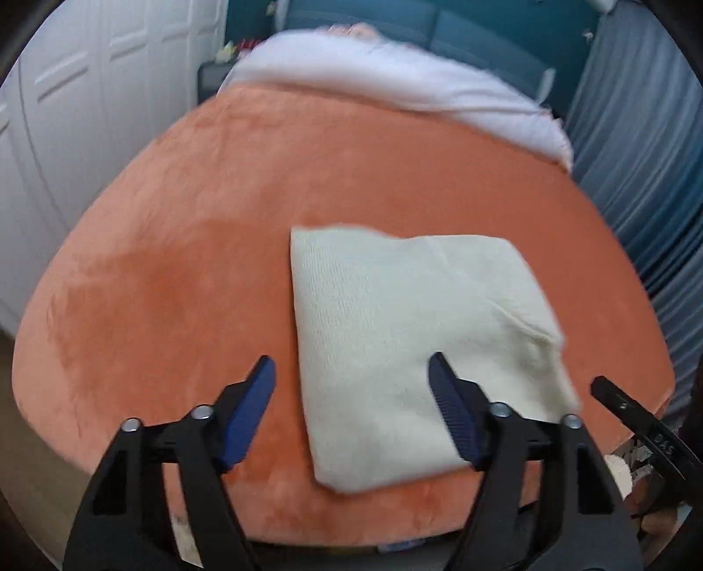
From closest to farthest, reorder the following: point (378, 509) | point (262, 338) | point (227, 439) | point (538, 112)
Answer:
point (227, 439), point (378, 509), point (262, 338), point (538, 112)

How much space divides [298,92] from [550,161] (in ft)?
4.015

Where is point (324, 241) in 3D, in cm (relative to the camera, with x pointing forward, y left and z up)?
(27.6, 2.8, 4.4)

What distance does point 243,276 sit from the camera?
26.4 centimetres

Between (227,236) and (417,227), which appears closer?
(227,236)

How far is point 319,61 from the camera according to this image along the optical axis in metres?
0.633

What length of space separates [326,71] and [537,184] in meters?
0.790

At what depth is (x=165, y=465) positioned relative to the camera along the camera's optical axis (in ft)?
0.452

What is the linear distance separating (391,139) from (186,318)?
22.28 inches

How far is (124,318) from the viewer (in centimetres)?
19.6

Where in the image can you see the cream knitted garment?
(396,334)

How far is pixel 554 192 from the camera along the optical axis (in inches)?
29.53

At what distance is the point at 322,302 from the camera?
0.230m

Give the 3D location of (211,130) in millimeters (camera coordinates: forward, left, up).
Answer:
(433, 290, 318)

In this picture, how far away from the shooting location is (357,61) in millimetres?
648

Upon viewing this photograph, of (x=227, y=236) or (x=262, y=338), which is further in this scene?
(x=227, y=236)

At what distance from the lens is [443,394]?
93mm

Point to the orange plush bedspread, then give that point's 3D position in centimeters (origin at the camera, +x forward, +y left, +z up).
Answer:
[185,246], at (26.4, 19.1, 4.4)

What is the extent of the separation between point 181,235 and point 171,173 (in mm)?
161
